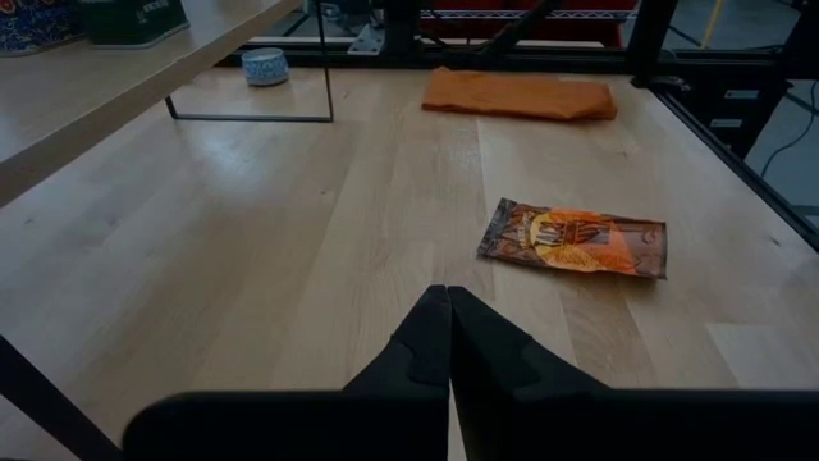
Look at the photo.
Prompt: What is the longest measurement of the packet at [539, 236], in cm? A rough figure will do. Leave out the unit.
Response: 12

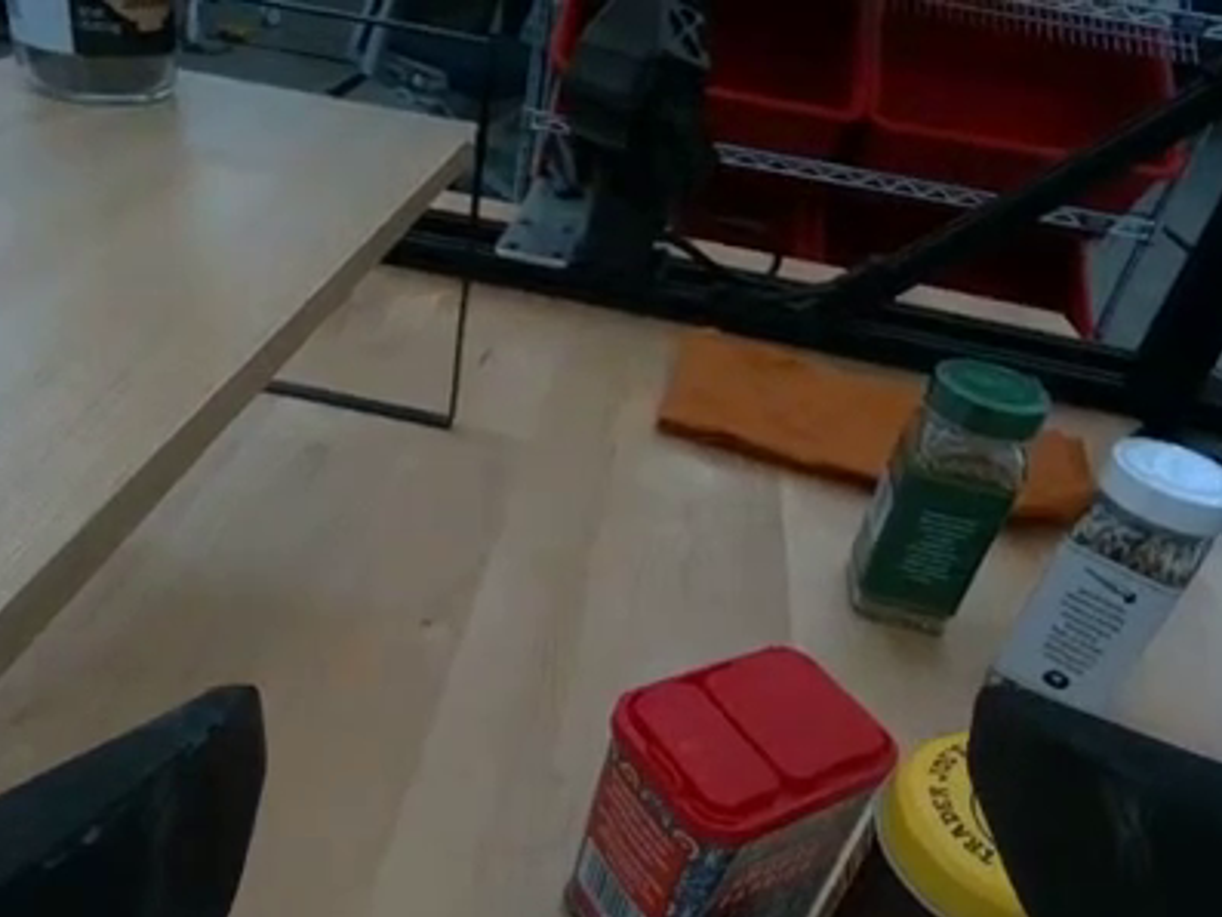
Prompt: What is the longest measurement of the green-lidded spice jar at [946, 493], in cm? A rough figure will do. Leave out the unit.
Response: 11

